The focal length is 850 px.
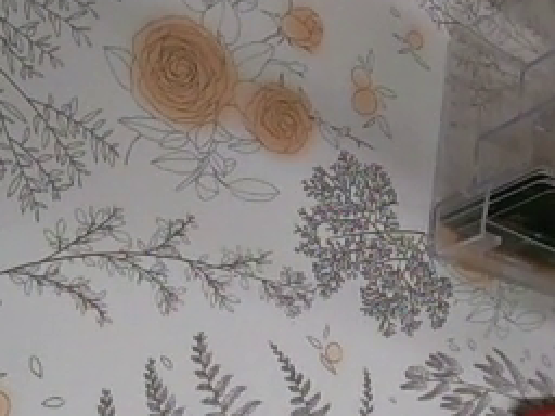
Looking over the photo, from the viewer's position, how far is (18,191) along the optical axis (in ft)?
0.869

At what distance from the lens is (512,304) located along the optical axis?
0.371 m

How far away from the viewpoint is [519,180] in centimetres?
32.0

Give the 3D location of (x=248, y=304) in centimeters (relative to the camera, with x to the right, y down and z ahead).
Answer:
(-1.0, 3.4, 30.1)

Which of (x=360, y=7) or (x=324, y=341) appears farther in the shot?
(x=360, y=7)

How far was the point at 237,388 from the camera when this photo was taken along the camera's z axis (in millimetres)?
293

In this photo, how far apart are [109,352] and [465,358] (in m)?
0.156

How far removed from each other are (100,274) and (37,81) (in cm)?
6.4

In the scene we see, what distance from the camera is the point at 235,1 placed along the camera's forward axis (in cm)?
31.9

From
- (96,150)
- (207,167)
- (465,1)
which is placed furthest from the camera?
(465,1)

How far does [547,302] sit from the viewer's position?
1.260 feet

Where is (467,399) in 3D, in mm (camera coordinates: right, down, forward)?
(80, 81, 348)

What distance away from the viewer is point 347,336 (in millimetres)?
321

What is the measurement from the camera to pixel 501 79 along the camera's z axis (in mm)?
390

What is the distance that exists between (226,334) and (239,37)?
4.30 inches

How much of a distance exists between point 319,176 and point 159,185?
67mm

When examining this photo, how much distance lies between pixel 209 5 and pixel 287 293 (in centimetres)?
10.9

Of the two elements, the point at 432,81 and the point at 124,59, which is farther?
the point at 432,81

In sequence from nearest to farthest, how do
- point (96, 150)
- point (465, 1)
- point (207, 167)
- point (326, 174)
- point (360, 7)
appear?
point (96, 150) < point (207, 167) < point (326, 174) < point (360, 7) < point (465, 1)

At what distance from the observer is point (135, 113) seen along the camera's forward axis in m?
0.290

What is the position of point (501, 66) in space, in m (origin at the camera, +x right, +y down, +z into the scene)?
(0.105, -0.066, 0.391)

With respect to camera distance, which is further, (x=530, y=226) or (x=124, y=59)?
(x=530, y=226)

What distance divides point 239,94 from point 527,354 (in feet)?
0.576
